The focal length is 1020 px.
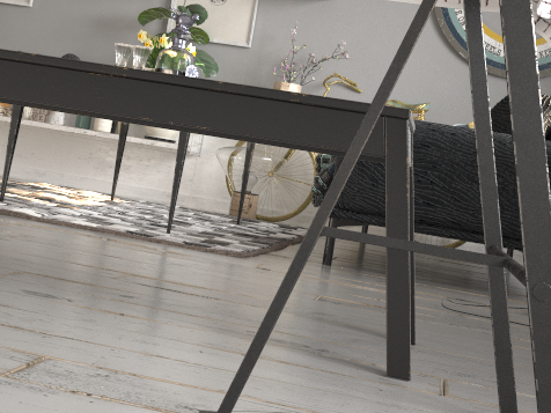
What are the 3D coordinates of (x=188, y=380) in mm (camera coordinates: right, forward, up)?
(-124, 1477, -243)

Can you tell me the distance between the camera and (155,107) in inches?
73.7

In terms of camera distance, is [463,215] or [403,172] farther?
[463,215]

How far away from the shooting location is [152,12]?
6.51 m

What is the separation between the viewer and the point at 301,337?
2046 millimetres

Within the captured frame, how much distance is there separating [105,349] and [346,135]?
564mm

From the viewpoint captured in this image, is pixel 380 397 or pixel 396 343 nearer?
pixel 380 397

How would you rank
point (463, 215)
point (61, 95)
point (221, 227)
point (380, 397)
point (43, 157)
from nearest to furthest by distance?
point (380, 397) < point (61, 95) < point (463, 215) < point (221, 227) < point (43, 157)

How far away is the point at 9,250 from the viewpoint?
267 centimetres

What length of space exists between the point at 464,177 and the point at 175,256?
1134mm

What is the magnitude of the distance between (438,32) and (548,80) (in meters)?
0.73

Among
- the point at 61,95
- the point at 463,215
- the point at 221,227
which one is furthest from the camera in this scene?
the point at 221,227

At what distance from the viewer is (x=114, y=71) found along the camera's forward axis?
188cm

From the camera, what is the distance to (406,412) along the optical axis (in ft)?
4.97

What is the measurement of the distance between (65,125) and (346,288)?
4105 mm

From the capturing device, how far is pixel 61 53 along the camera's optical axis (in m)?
6.83

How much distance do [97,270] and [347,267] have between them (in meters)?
1.56

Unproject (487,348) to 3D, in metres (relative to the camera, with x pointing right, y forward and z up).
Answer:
(0.47, 2.34, -0.31)

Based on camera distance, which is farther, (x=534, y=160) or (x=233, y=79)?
(x=233, y=79)

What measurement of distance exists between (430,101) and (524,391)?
4.74 meters

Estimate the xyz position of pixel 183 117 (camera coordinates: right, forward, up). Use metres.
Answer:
(-0.17, 1.86, 0.16)

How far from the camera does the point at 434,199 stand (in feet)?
12.3

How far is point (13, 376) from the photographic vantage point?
132 cm
